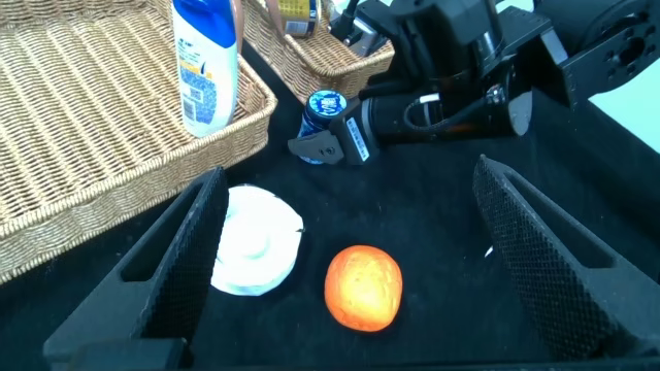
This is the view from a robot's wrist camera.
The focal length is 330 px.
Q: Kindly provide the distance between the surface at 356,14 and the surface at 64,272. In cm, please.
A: Close to 32.8 cm.
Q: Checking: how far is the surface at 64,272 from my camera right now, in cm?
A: The surface at 64,272 sits about 28.6 cm away.
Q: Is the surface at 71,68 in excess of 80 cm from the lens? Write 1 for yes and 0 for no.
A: 0
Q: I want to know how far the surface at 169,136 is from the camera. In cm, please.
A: It's roughly 37.3 cm from the lens.
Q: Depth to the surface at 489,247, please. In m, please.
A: 0.414 m or so.
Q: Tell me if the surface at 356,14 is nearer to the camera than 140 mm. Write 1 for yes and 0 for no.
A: 0
